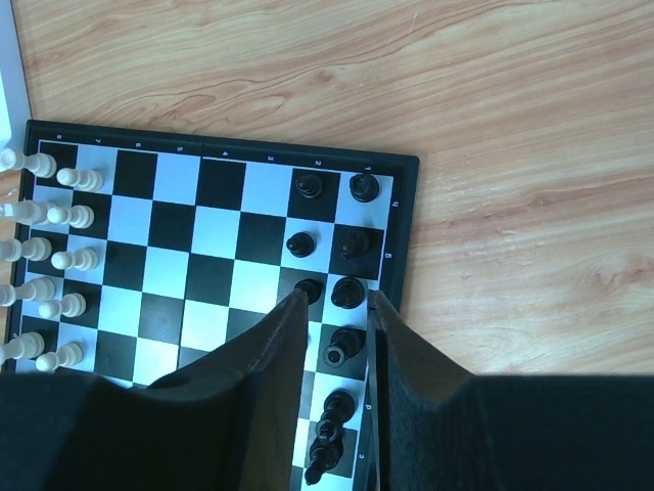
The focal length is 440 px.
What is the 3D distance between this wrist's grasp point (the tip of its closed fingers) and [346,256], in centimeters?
11.7

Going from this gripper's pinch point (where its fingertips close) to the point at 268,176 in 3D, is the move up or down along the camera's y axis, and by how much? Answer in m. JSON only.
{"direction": "up", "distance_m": 0.063}

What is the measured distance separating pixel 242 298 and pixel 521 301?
17.7cm

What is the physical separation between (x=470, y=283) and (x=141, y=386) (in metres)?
0.229

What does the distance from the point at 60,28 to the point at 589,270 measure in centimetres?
40.9

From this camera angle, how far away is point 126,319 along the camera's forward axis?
31.1cm

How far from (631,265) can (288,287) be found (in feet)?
0.684

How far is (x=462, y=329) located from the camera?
0.274 metres

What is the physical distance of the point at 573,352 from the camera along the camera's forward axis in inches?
10.17

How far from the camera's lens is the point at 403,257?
10.47 inches

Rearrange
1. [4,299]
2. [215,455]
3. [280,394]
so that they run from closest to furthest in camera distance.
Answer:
[215,455]
[280,394]
[4,299]

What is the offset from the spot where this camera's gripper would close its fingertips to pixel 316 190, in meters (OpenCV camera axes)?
(-0.009, -0.052, 0.123)

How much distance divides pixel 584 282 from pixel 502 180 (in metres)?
0.079

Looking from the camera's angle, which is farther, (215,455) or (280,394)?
(280,394)

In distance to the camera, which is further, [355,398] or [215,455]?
[355,398]

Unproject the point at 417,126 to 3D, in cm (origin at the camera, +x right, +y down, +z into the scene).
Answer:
(5.8, -7.6, 27.8)

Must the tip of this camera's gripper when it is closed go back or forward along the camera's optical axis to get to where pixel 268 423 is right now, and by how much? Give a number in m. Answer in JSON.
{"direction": "back", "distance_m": 0.067}

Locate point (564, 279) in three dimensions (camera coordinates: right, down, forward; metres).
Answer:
(0.145, 0.021, 0.259)

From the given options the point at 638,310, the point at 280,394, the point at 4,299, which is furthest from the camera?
the point at 4,299

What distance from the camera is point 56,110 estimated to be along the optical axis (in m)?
0.341

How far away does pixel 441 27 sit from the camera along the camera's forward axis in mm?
273

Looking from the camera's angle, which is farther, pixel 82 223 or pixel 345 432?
pixel 82 223

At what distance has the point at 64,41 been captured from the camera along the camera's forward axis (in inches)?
13.33

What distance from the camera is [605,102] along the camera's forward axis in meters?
0.251

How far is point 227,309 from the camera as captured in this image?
11.55 inches

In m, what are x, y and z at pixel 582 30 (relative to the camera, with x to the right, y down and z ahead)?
(0.155, -0.130, 0.253)

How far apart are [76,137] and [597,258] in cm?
35.5
